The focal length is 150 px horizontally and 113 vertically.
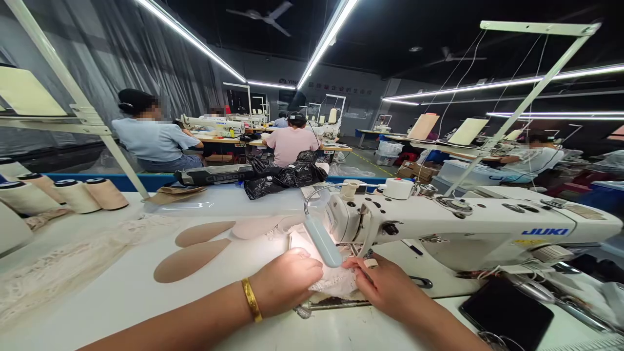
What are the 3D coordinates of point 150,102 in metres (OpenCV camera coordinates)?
(-1.044, -0.632, 0.979)

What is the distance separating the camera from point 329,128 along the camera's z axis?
5.270 ft

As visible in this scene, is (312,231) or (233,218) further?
(233,218)

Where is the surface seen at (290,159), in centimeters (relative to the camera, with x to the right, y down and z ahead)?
(-17.5, -17.3, 125.1)

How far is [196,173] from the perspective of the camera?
50.6cm

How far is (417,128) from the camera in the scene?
0.51 m

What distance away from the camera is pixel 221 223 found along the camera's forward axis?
39.4 cm

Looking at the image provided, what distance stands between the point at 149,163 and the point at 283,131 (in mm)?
1037

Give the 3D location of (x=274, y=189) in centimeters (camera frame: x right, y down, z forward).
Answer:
(-12.9, 6.3, 52.9)

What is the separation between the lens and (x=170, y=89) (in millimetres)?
2912

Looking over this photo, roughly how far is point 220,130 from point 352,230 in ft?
5.63

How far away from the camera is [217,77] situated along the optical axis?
14.463 feet

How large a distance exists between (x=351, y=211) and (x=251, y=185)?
42.1cm

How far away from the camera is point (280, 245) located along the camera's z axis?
0.35 meters

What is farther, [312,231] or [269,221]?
[269,221]

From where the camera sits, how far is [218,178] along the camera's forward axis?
54.4 centimetres

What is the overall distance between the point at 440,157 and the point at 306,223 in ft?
10.18

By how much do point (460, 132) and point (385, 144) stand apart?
286.7 centimetres

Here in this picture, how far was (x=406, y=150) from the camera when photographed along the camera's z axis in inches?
127.37

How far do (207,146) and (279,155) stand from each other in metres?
0.85
